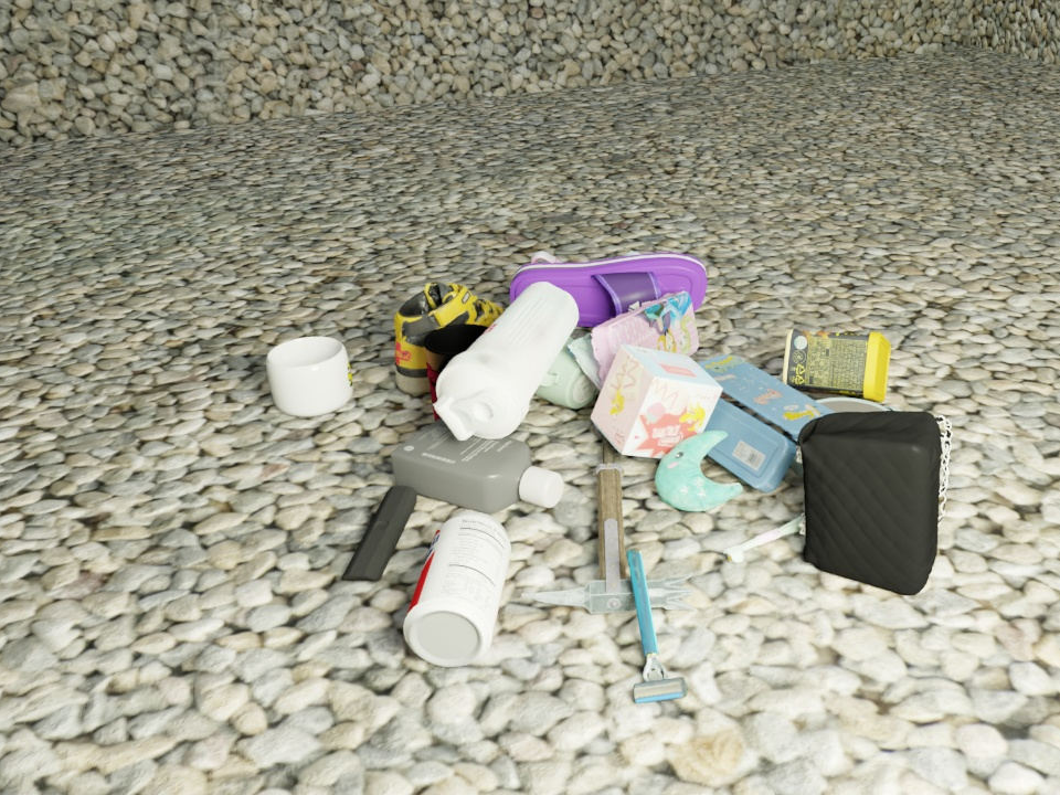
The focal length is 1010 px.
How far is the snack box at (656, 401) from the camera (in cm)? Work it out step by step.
Edge pixels: (678, 353), (631, 456)
Real size across the view ~ 12.0 cm
Size in pixels = sqrt((678 - 631)**2 + (456 - 353)**2) = 113 px
Depth = focal length * real size / size in pixels = 1010 * 12.0 / 113 = 107.3 cm
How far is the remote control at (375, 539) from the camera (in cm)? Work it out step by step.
Edge pixels: (406, 486), (360, 580)
Real size across the view ~ 10.0 cm
Size in pixels = sqrt((406 - 360)**2 + (580 - 486)**2) = 105 px
Depth = focal length * real size / size in pixels = 1010 * 10.0 / 105 = 96.2 cm
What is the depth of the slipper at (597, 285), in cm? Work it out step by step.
Edge pixels: (510, 296), (707, 280)
Real size across the view ~ 26.5 cm
Size in pixels = sqrt((707 - 510)**2 + (296 - 280)**2) = 198 px
Depth = focal length * real size / size in pixels = 1010 * 26.5 / 198 = 135.2 cm
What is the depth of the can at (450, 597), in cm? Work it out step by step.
Edge pixels: (488, 514), (437, 665)
Real size across the view ~ 13.4 cm
Size in pixels = sqrt((488 - 437)**2 + (665 - 514)**2) = 159 px
Depth = focal length * real size / size in pixels = 1010 * 13.4 / 159 = 85.1 cm
